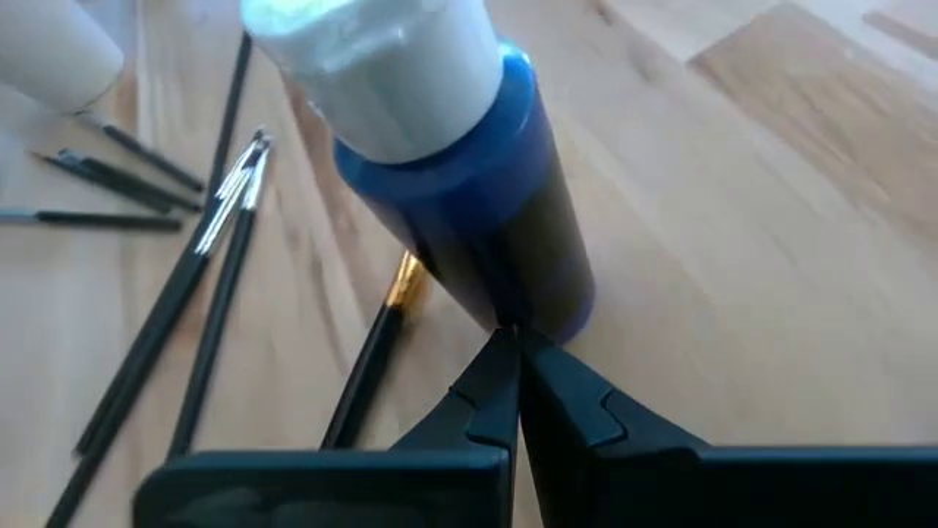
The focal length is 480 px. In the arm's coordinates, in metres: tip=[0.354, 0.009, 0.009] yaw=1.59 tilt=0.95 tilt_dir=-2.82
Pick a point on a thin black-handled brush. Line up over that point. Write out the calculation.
Thin black-handled brush: at (405, 298)
Going straight down, the gripper lands at: (524, 345)
Error right in the picture ≈ -0.041 m
Error up in the picture ≈ 0.025 m
Picture right, in the arm's axes = (cos(yaw), sin(yaw)) = (cos(1.59), sin(1.59)) = (-0.019, 1.000)
Picture up, in the arm's axes = (-sin(yaw), cos(yaw)) = (-1.000, -0.019)
Move = error right × picture right + error up × picture up = -0.041 × (-0.019, 1.000) + 0.025 × (-1.000, -0.019) = (-0.024, -0.041) m
Goal = tip + move = (0.354, 0.009) + (-0.024, -0.041) = (0.330, -0.032) m
Length of the move = √((-0.024)² + (-0.041)²) = 0.048 m
Lined up before moving (within 0.02 m)? 0.048 ≥ 0.02, so no
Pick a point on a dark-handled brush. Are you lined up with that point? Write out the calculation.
Dark-handled brush: at (125, 140)
Going straight down, the gripper lands at: (524, 345)
Error right in the picture ≈ -0.213 m
Error up in the picture ≈ 0.142 m
Picture right, in the arm's axes = (cos(yaw), sin(yaw)) = (cos(1.59), sin(1.59)) = (-0.019, 1.000)
Picture up, in the arm's axes = (-sin(yaw), cos(yaw)) = (-1.000, -0.019)
Move = error right × picture right + error up × picture up = -0.213 × (-0.019, 1.000) + 0.142 × (-1.000, -0.019) = (-0.138, -0.216) m
Goal = tip + move = (0.354, 0.009) + (-0.138, -0.216) = (0.216, -0.207) m
Length of the move = √((-0.138)² + (-0.216)²) = 0.256 m
Lined up (within 0.02 m)? 0.256 ≥ 0.02, so no
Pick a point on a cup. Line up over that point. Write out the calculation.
Cup: at (60, 53)
Going straight down, the gripper lands at: (524, 345)
Error right in the picture ≈ -0.258 m
Error up in the picture ≈ 0.199 m
Picture right, in the arm's axes = (cos(yaw), sin(yaw)) = (cos(1.59), sin(1.59)) = (-0.019, 1.000)
Picture up, in the arm's axes = (-sin(yaw), cos(yaw)) = (-1.000, -0.019)
Move = error right × picture right + error up × picture up = -0.258 × (-0.019, 1.000) + 0.199 × (-1.000, -0.019) = (-0.194, -0.262) m
Goal = tip + move = (0.354, 0.009) + (-0.194, -0.262) = (0.160, -0.253) m
Length of the move = √((-0.194)² + (-0.262)²) = 0.326 m
Lined up before moving (within 0.02 m)? 0.326 ≥ 0.02, so no
